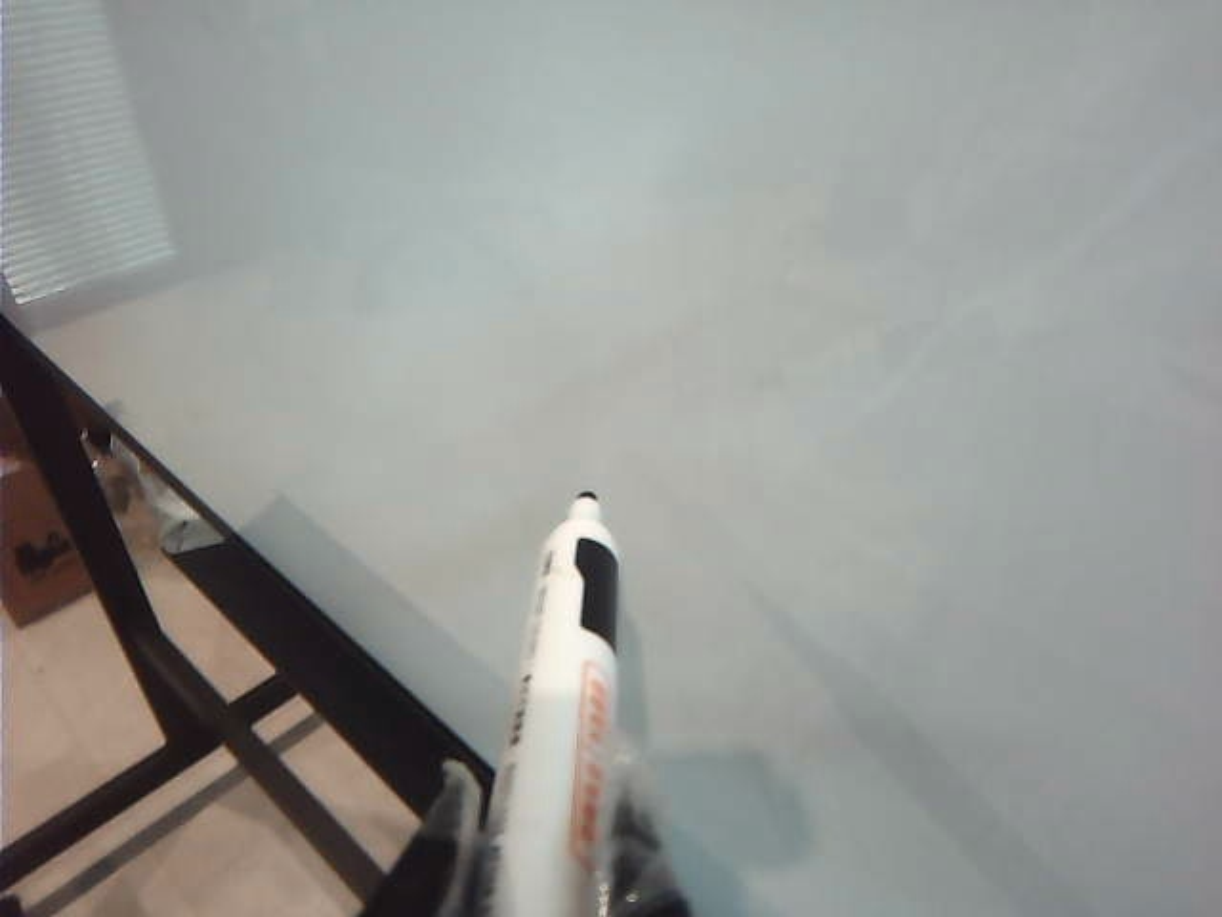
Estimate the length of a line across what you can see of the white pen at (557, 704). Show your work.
True size ≈ 1.3 cm
Edges: (516, 701), (613, 710)
Size in pixels = √((613 - 516)² + (710 - 701)²) = 97 px
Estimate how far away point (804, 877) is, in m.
0.26
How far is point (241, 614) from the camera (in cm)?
48.6
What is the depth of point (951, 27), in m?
0.14
